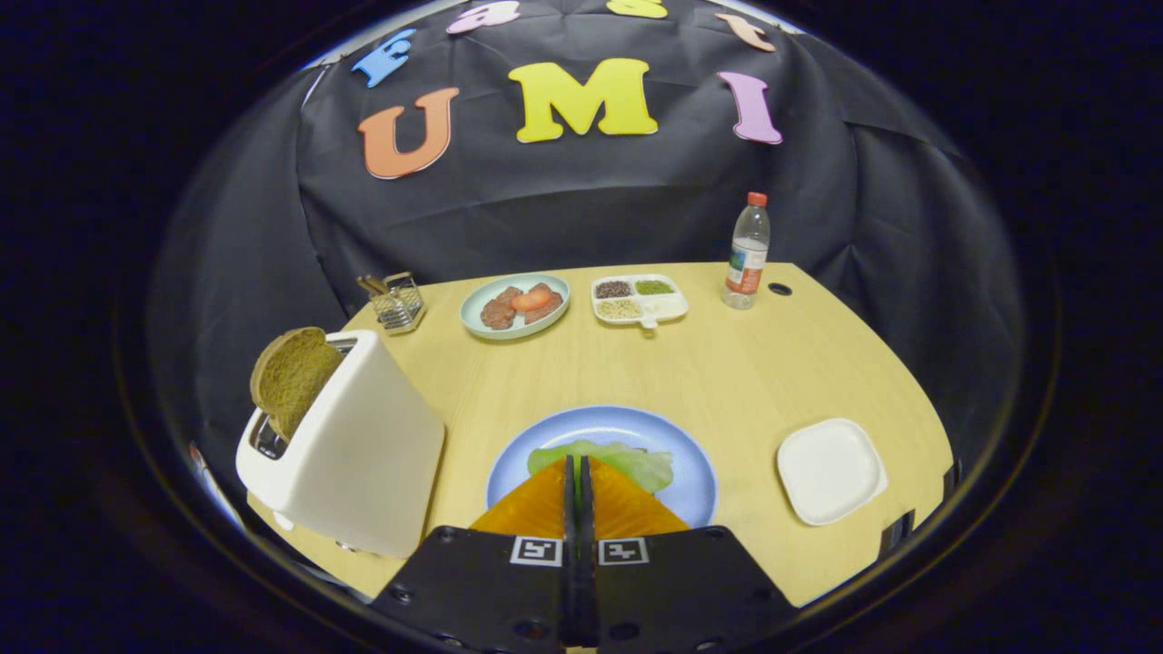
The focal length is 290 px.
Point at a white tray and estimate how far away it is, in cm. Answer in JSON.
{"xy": [664, 307], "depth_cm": 47.7}
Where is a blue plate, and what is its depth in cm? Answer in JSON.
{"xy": [603, 423], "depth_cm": 29.1}
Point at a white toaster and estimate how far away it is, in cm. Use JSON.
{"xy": [382, 473], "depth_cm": 16.1}
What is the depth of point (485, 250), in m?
0.728
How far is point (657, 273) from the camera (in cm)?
57.4
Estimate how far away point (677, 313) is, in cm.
45.6
